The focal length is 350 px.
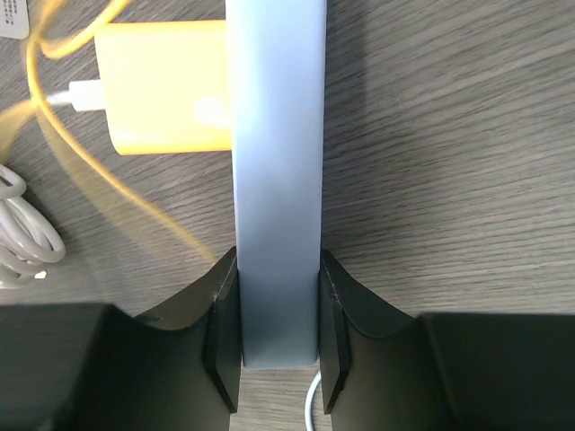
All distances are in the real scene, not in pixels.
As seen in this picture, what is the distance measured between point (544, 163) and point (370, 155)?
0.181 ft

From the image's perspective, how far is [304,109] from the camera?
99 mm

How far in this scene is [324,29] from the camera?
95 mm

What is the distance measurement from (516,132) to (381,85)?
4.6 cm

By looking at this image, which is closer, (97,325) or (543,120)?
(97,325)

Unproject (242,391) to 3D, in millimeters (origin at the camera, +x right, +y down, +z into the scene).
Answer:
(-27, 100, 199)

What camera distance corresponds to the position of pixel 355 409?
7.2 cm

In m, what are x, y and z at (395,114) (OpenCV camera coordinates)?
(0.038, -0.036, 0.125)

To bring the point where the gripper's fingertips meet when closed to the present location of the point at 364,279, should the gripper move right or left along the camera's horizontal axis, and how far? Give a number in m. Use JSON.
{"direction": "right", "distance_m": 0.034}

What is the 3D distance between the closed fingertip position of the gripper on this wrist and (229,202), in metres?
0.040

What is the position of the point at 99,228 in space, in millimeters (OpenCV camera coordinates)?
(-119, 8, 219)

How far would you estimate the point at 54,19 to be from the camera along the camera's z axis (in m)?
0.189

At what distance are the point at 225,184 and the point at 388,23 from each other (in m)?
0.095

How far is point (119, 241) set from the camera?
0.699 feet

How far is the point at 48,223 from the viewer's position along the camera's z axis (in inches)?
9.32

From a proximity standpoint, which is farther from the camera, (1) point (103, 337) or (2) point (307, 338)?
(2) point (307, 338)

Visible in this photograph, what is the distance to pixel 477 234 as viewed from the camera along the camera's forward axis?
12.3 cm

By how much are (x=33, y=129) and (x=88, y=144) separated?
0.052m

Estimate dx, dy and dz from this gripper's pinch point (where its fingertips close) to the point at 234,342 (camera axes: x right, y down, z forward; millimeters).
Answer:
(-16, 26, -29)

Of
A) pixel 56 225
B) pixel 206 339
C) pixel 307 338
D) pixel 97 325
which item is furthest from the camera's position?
pixel 56 225

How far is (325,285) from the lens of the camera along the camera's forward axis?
106 mm

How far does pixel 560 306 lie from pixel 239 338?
0.111 meters

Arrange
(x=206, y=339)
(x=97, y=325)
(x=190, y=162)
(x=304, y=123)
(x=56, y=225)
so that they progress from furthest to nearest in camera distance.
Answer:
1. (x=56, y=225)
2. (x=190, y=162)
3. (x=304, y=123)
4. (x=206, y=339)
5. (x=97, y=325)

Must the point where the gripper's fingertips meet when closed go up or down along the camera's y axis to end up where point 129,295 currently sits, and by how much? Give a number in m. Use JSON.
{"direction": "down", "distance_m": 0.033}

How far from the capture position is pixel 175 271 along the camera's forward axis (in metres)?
0.197

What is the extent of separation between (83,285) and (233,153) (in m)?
0.201
